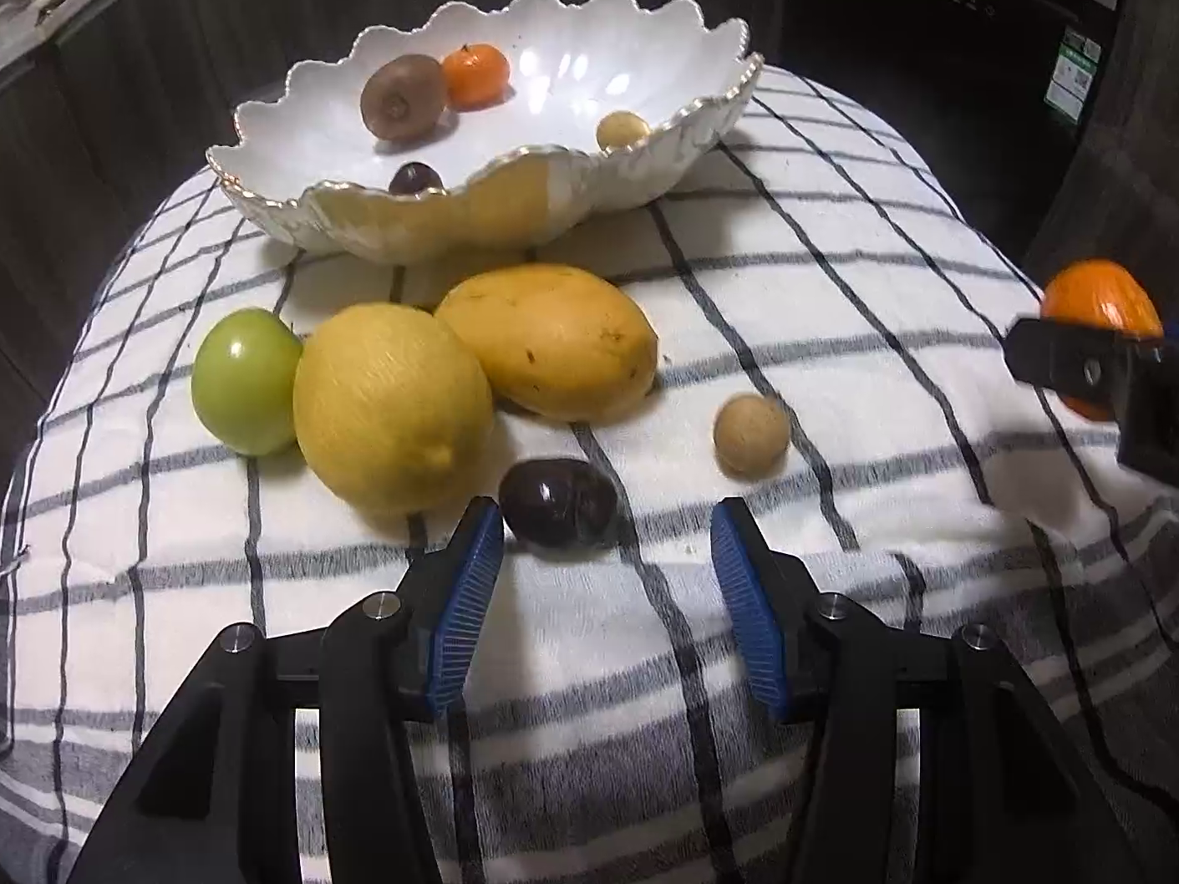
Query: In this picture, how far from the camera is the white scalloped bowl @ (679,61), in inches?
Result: Approx. 10.3 inches.
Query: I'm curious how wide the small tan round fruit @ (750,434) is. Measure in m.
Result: Approx. 0.023 meters.
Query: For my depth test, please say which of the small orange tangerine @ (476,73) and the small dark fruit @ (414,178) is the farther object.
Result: The small orange tangerine.
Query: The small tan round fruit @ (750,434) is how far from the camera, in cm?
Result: Approx. 13.5 centimeters.
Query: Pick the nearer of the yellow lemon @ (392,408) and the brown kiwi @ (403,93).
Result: The yellow lemon.
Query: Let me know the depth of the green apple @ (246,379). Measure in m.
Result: Approx. 0.126 meters.
